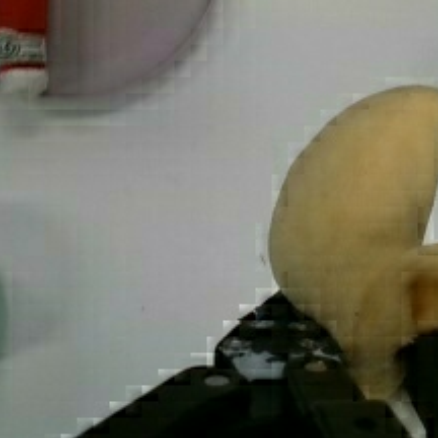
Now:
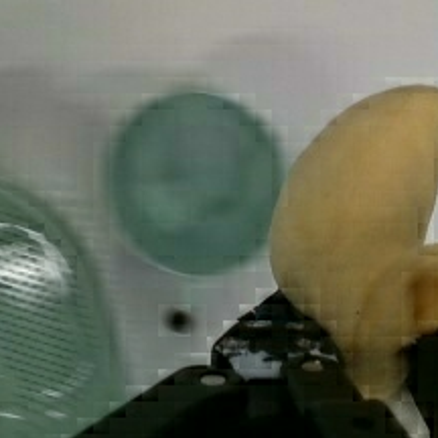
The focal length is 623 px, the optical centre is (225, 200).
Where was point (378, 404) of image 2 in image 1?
on the gripper
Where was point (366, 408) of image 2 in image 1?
on the gripper
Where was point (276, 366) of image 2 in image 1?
on the gripper
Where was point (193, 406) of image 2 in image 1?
on the gripper
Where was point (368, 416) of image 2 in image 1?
on the gripper
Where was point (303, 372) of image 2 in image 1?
on the gripper
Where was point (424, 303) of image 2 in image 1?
on the gripper
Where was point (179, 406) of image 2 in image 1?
on the gripper
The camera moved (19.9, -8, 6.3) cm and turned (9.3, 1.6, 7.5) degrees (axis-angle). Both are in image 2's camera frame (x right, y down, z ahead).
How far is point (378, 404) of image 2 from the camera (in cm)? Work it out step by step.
Same point in image 1: it moves with the camera, so can't triangulate
Depth by eye ≈ 9.2 cm
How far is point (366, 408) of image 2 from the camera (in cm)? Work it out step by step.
Same point in image 1: it moves with the camera, so can't triangulate
Depth by eye ≈ 9.0 cm
